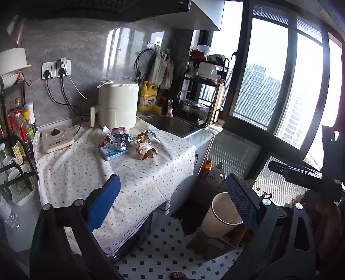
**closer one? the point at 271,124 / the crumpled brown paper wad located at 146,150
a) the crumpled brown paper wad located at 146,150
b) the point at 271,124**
a)

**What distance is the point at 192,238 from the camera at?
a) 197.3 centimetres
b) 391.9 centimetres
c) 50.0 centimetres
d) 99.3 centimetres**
d)

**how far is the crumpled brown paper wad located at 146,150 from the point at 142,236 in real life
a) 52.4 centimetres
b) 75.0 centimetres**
b)

